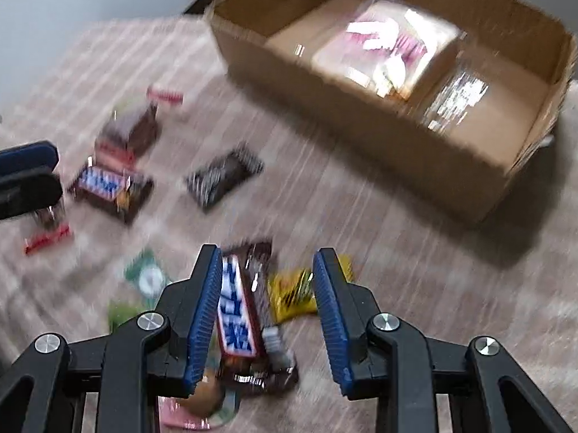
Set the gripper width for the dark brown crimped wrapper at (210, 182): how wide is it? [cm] 2.5cm
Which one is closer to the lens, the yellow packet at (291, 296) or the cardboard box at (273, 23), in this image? the yellow packet
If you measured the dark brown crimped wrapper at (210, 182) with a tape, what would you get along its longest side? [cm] 5.1cm
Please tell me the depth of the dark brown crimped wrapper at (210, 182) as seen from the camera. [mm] 231mm
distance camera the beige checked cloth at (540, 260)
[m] 0.149m
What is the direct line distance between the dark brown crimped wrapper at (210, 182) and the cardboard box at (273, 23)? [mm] 175mm
